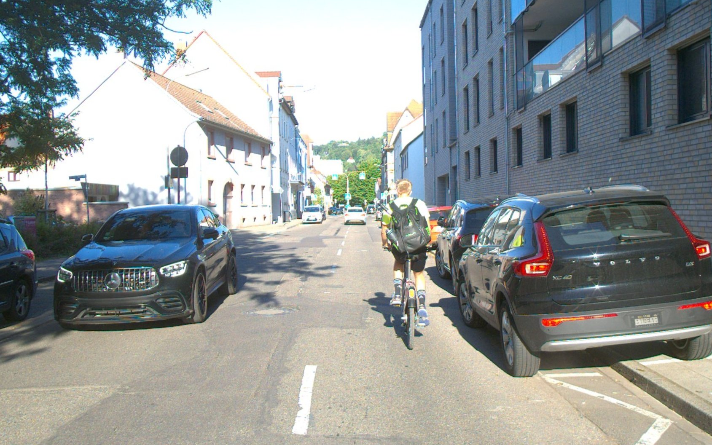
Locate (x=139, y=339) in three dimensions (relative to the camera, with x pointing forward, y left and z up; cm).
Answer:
(830, 265, -136)

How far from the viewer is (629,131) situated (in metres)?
13.6

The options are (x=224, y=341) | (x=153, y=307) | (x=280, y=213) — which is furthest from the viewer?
(x=280, y=213)

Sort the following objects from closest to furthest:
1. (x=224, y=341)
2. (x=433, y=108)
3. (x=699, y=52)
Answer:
1. (x=224, y=341)
2. (x=699, y=52)
3. (x=433, y=108)

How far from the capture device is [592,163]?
1535 centimetres

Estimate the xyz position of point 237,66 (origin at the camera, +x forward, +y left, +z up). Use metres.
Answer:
(57.07, 10.02, 12.57)

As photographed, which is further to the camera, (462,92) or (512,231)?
(462,92)

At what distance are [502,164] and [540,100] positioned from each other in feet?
17.0

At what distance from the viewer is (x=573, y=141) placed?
17.5 meters

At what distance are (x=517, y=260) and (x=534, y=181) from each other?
14.4m

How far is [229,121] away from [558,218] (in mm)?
46197

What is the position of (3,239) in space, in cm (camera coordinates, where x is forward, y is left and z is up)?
(982, 513, -23)

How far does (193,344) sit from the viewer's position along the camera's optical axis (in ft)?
25.7

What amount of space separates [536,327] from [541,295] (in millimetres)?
267

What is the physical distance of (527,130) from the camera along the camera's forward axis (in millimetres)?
20798

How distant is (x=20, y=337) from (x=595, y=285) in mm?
7205

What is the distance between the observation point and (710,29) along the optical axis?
407 inches

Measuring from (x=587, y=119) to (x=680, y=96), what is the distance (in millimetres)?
4088

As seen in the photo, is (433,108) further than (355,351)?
Yes

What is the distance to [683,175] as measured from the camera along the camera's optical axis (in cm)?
1118

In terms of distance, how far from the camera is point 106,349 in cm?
777

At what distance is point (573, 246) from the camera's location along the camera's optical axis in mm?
5897

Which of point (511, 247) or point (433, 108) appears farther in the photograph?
point (433, 108)
